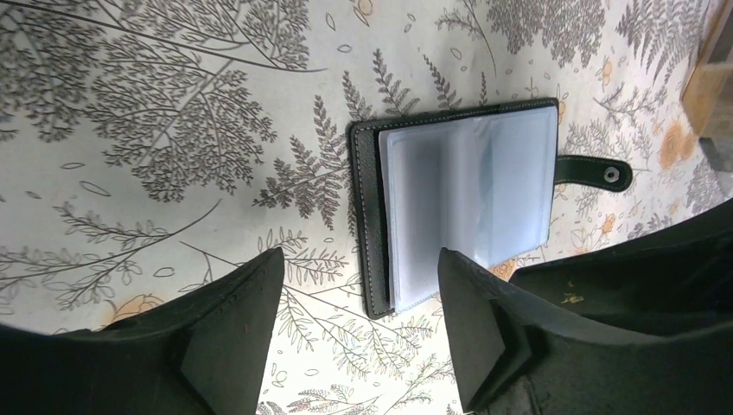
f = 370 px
What is the depth value of the spot at pixel 459,158? I need it in centimeters.

20.3cm.

I want to know how far the spot at pixel 707,98 is from the camera. I need it in centimeters.

34.7cm.

Note to self: check how much farther the spot at pixel 466,189 is from the camera than the spot at pixel 449,285. I need it in centimeters.

8.0cm.

Is the spot at pixel 447,352 nearer to the point the photo was taken from than the spot at pixel 144,144?

No.

Please compute the straight-line distance between the spot at pixel 459,158 and the spot at pixel 144,144. I need it in centimeters.

14.8cm.

What's the range from the camera to the spot at pixel 239,91? I need it in centimeters.

14.5cm.

what is distance between the spot at pixel 707,98 and the spot at pixel 449,285
I need it in centimeters.

38.6cm.

